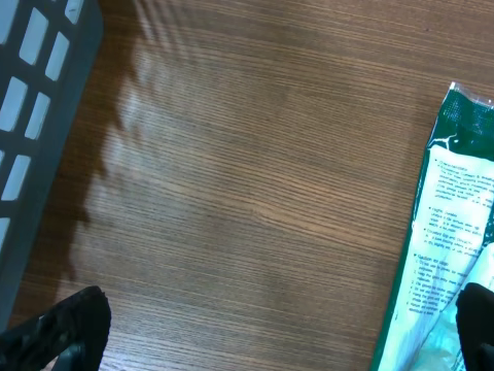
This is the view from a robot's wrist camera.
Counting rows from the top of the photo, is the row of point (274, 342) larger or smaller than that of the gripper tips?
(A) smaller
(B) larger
(B) larger
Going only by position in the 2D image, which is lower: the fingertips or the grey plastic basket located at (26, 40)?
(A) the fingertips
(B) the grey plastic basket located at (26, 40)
(A) the fingertips
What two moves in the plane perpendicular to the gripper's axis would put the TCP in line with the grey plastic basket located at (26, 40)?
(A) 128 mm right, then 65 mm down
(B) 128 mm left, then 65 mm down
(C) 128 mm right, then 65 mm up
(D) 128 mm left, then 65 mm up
(D) 128 mm left, then 65 mm up
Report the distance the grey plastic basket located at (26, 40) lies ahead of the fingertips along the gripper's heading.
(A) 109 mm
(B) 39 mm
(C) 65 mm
(A) 109 mm
